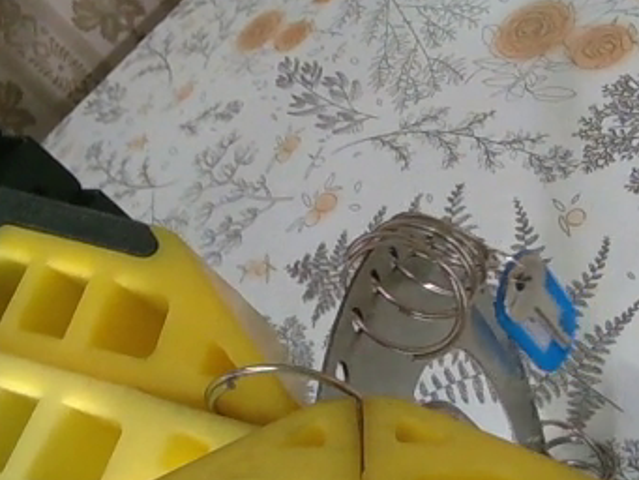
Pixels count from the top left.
Quick one: the surface at 619,117 or the surface at 104,345, which is farther out from the camera?
The surface at 619,117

Quick one: the surface at 448,64 or the surface at 208,467, which is farther out from the camera?
The surface at 448,64

Quick one: the surface at 289,194 or the surface at 150,293, which is farther out from the camera?
The surface at 289,194

